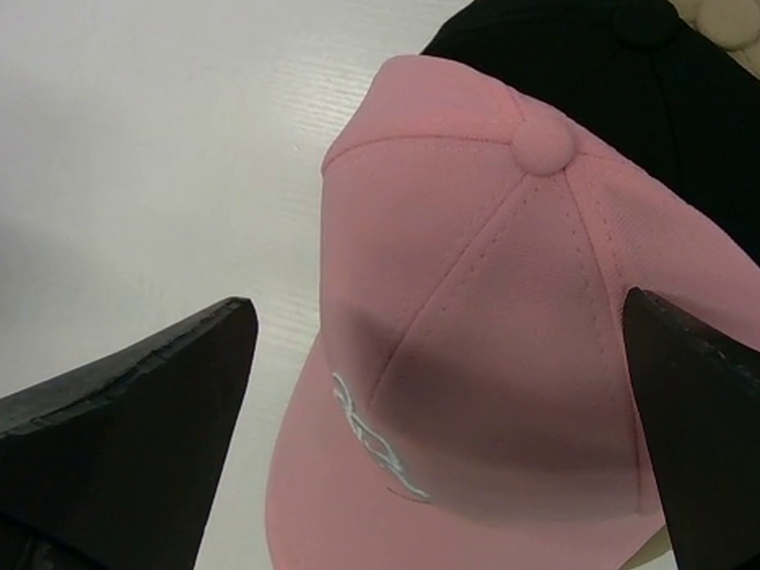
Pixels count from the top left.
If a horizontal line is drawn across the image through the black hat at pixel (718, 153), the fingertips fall below it.
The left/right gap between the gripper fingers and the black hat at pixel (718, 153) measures 7 cm right.
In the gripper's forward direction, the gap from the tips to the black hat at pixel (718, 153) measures 4 cm.
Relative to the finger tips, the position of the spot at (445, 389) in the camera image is lower.
